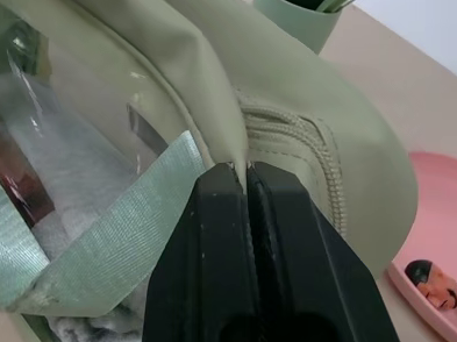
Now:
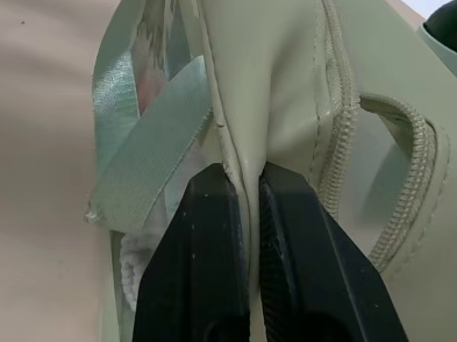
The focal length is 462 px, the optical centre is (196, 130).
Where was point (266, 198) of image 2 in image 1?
on the gripper
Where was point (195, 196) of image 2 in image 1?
on the gripper
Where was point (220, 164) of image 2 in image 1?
on the gripper
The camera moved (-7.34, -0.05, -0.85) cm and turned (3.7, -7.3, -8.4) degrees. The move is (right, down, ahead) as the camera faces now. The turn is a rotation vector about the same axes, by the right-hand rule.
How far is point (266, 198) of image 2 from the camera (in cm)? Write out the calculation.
In image 1: it moves with the camera, so can't triangulate
Estimated depth ≈ 8.0 cm
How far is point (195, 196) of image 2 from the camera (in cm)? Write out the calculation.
In image 1: it moves with the camera, so can't triangulate
Estimated depth ≈ 7.8 cm
